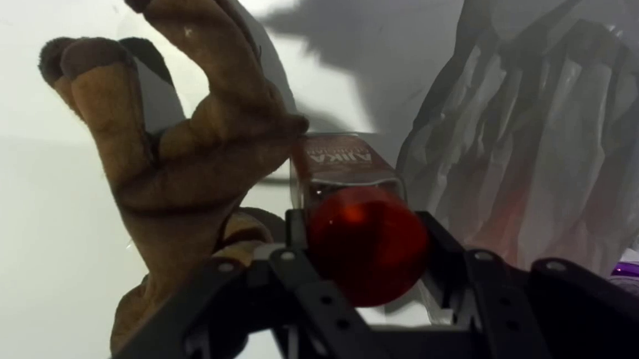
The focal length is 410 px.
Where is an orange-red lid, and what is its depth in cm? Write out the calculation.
Pixel: (368, 243)
Endpoints: (324, 200), (411, 287)
Apparent span = sqrt((411 - 324)**2 + (287 - 200)**2) = 123 px
Actual span ~ 4.4 cm
Depth = focal length * actual span / apparent span = 410 * 4.4 / 123 = 14.7 cm
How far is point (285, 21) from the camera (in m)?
0.220
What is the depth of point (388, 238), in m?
0.144
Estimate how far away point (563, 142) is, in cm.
16.6
